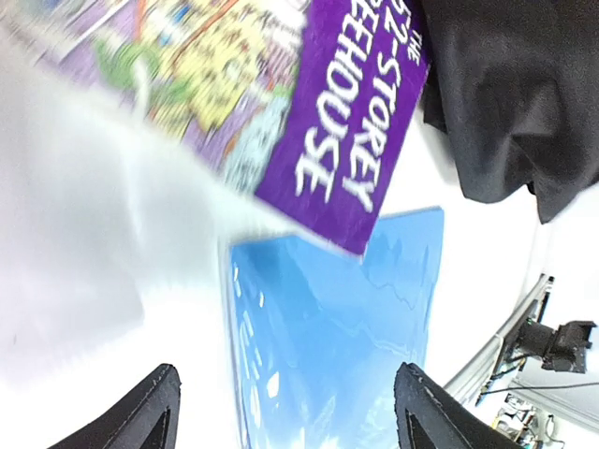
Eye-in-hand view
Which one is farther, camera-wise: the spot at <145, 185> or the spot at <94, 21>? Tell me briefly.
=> It would be the spot at <145, 185>.
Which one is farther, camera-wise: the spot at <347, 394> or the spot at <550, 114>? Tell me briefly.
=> It would be the spot at <347, 394>.
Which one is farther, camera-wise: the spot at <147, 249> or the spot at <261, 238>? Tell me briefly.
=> It would be the spot at <261, 238>.
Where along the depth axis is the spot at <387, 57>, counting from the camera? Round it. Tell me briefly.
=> Roughly 12 cm.
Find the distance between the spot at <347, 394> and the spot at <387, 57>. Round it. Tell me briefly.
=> They're about 20 cm apart.
